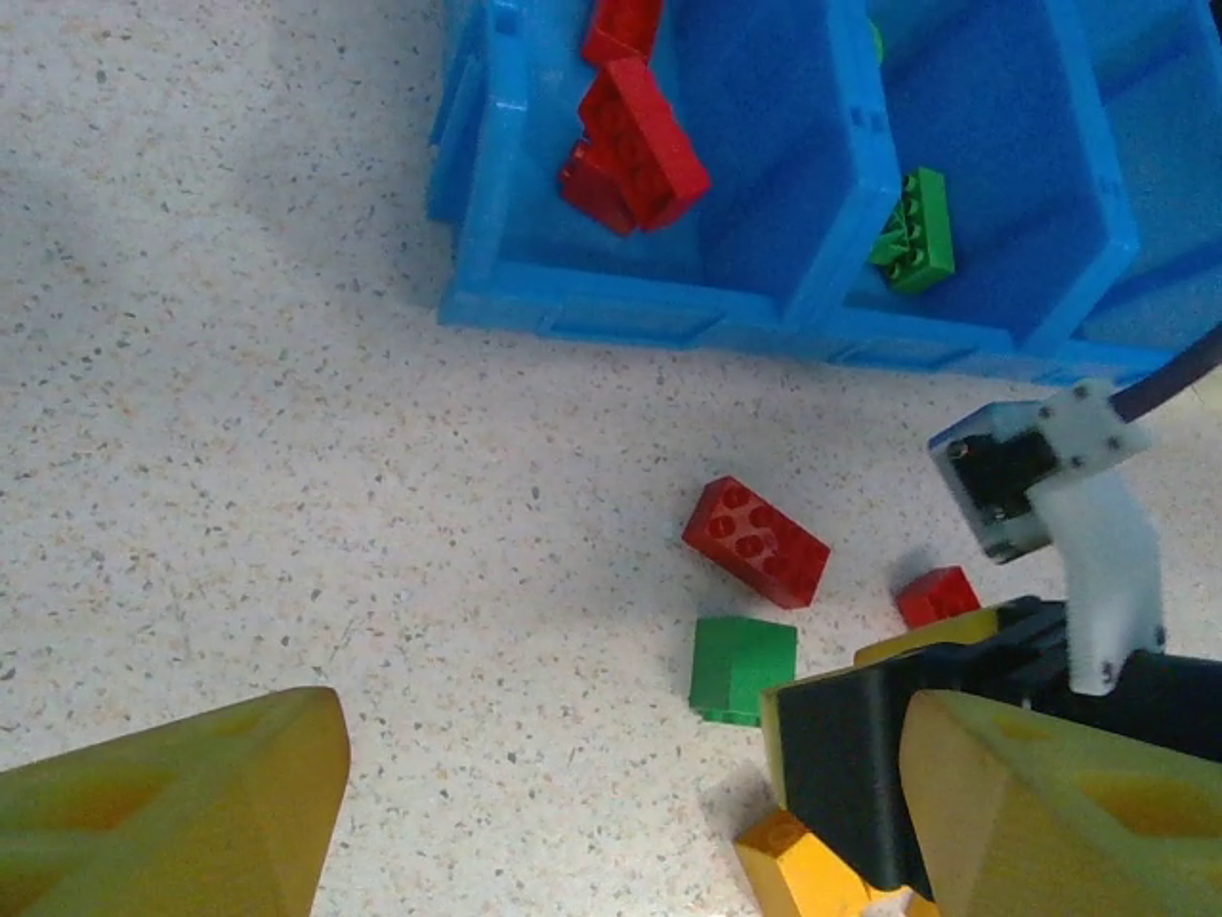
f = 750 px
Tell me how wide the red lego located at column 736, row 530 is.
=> Around 3.5 centimeters, I'd say.
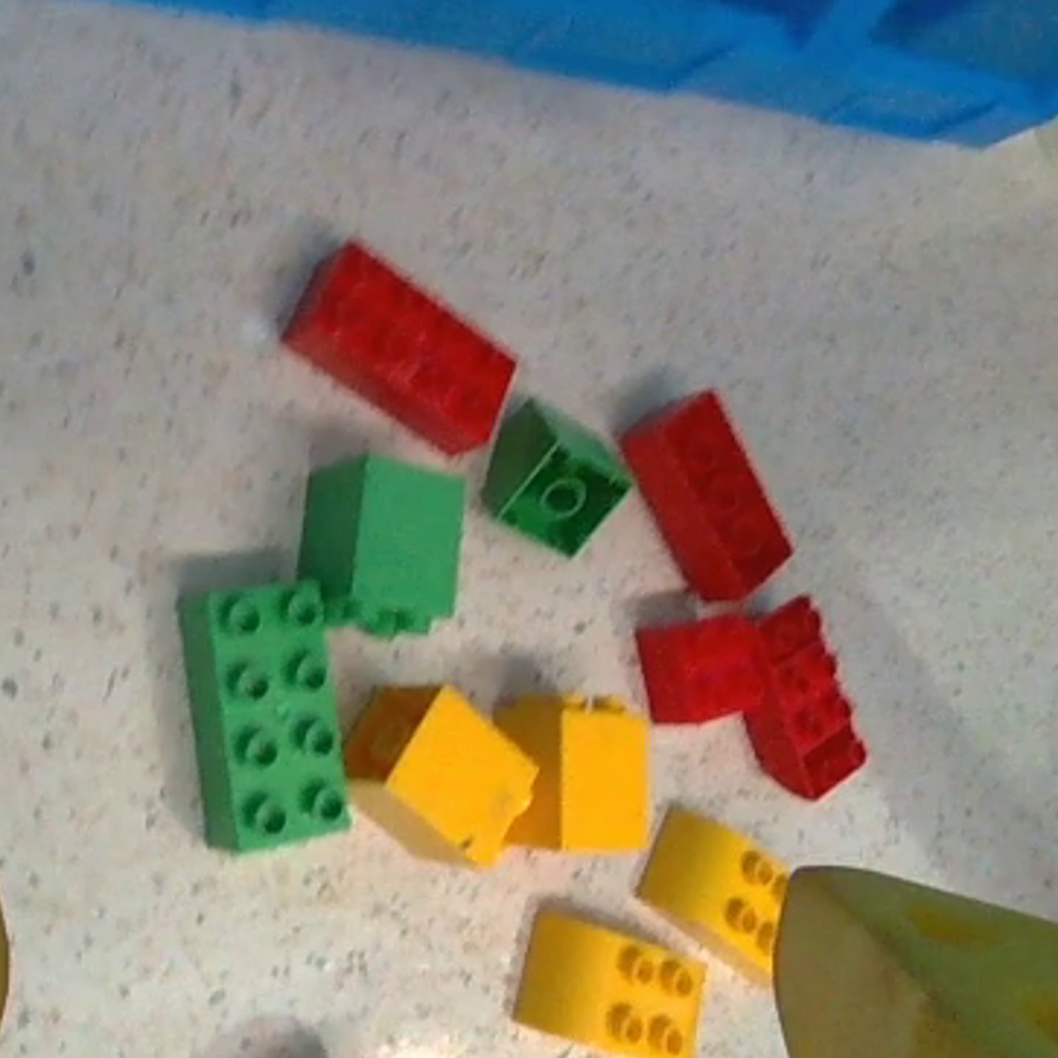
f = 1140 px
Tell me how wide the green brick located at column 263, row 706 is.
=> Around 3.6 centimeters, I'd say.
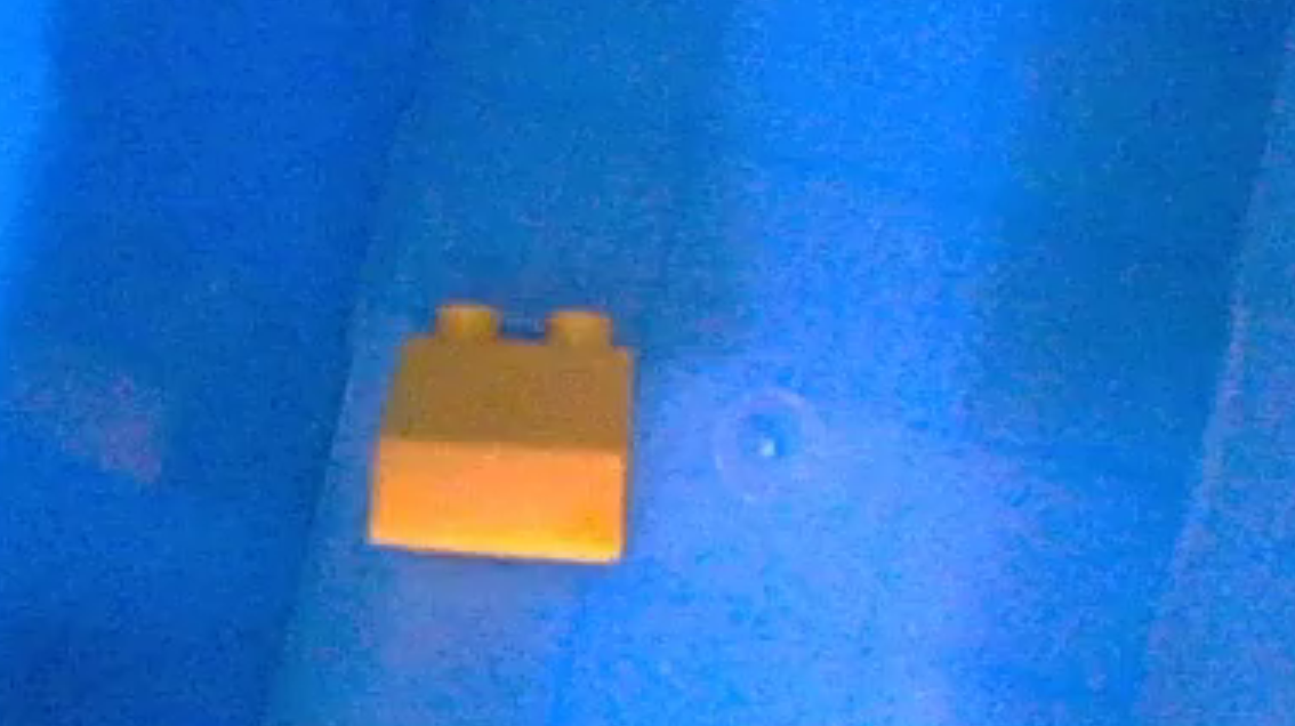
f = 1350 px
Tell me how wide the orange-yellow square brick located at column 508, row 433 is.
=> Around 3.1 centimeters, I'd say.
